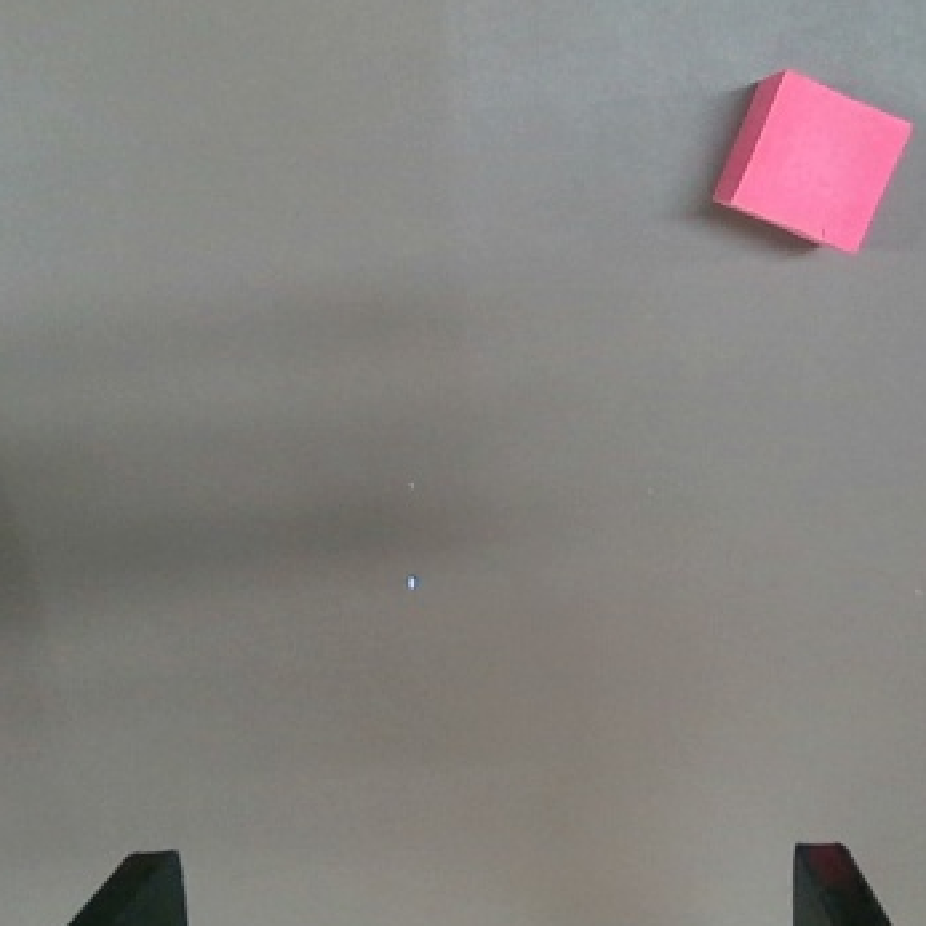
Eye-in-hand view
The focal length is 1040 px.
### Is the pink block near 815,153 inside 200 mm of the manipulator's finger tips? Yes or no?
No.

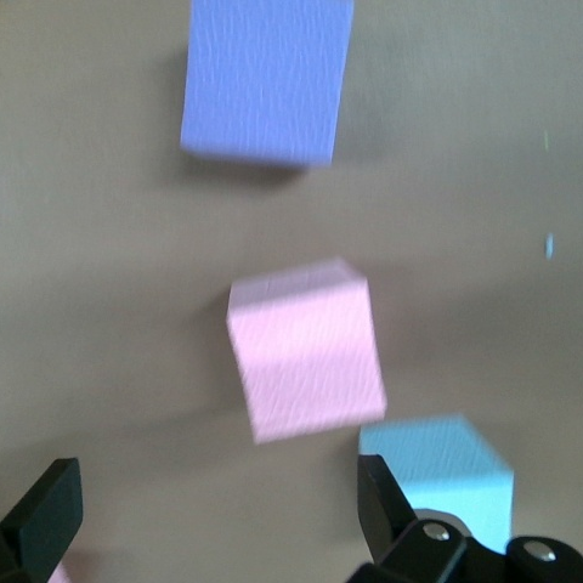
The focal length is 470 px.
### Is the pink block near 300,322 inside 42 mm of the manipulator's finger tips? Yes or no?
No.

